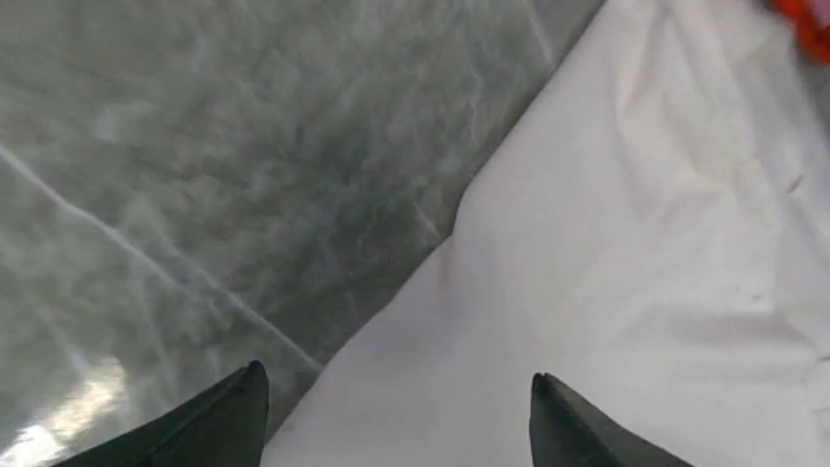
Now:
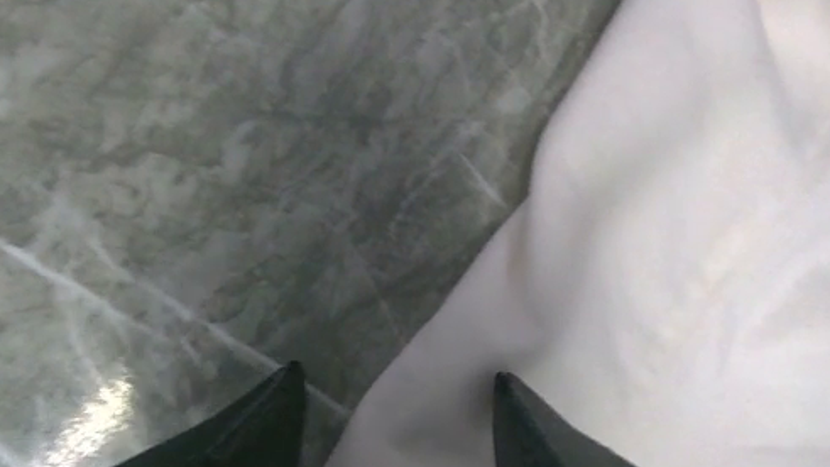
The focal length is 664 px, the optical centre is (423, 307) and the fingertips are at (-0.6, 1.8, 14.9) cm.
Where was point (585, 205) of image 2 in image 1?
[492, 241]
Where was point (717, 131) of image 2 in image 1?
[586, 201]
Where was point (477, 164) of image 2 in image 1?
[421, 206]
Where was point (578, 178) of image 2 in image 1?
[489, 222]
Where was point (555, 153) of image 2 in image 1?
[474, 203]
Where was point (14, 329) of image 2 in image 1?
[99, 280]
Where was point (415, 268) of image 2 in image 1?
[372, 271]
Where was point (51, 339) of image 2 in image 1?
[123, 290]
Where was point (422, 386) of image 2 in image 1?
[371, 352]
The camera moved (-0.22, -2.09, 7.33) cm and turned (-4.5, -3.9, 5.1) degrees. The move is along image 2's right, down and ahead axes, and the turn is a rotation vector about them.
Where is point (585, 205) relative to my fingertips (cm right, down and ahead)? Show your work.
In image 1: (492, 241)
Lens distortion: small
Corrected for the turn = (492, 241) rotated by (4.5, 3.9, -5.1) degrees = (530, 179)
Shift in x = 530 − 585 = -55 px
Pixels from centre = 530 − 423 = 107 px
Depth = (focal length × move right − pixels from centre × move ahead) ÷ shift = (664 × (-0.22) − 107 × 7.33) ÷ (-55) = (-146.08 − 784.31) ÷ (-55) = -930.39 ÷ (-55) = 16.9 cm
Right of the camera = (x − centre x) × depth ÷ focal length = (585 − 423) × 16.9 ÷ 664 = 4.1 cm
Down from the camera = (y − centre y) × depth ÷ focal length = (205 − 307) × 16.9 ÷ 664 = -2.6 cm
From the fingertips = (right, down, depth) − fingertips = (4.1, -2.6, 16.9) − (-0.6, 1.8, 14.9) = (4.7, -4.4, 2.0) cm
Between the fingers? no
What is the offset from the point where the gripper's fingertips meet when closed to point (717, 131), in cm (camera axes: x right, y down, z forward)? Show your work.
In image 1: (586, 201)
Lens distortion: small
Corrected for the turn = (586, 201) rotated by (4.5, 3.9, -5.1) degrees = (625, 127)
Shift in x = 625 − 717 = -92 px
Pixels from centre = 625 − 423 = 202 px
Depth = (focal length × move right − pixels from centre × move ahead) ÷ shift = (664 × (-0.22) − 202 × 7.33) ÷ (-92) = (-146.08 − 1480.66) ÷ (-92) = -1626.74 ÷ (-92) = 17.7 cm
Right of the camera = (x − centre x) × depth ÷ focal length = (717 − 423) × 17.7 ÷ 664 = 7.8 cm
Down from the camera = (y − centre y) × depth ÷ focal length = (131 − 307) × 17.7 ÷ 664 = -4.7 cm
From the fingertips = (right, down, depth) − fingertips = (7.8, -4.7, 17.7) − (-0.6, 1.8, 14.9) = (8.4, -6.5, 2.8) cm
Between the fingers? no
